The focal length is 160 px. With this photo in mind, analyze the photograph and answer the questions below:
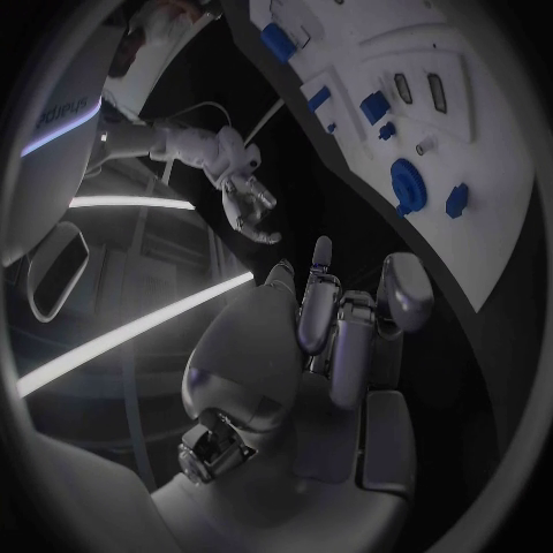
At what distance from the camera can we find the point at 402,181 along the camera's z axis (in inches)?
5.73

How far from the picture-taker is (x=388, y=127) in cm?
12.1

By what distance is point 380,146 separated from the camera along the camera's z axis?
170 millimetres

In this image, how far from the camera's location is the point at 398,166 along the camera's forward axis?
144mm

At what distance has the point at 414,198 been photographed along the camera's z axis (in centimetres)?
14.5

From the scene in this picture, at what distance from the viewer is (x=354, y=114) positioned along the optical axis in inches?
6.65
